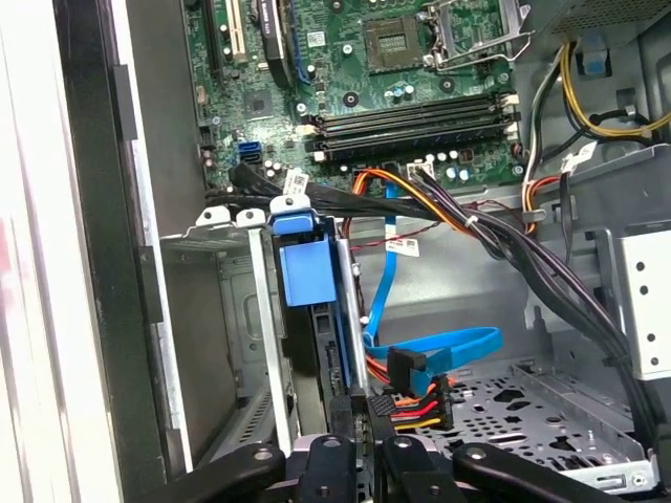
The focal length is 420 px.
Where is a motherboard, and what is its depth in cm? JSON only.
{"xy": [327, 88], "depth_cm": 32.2}
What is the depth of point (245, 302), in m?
0.334
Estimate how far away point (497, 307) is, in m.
0.334
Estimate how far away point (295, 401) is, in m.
0.185
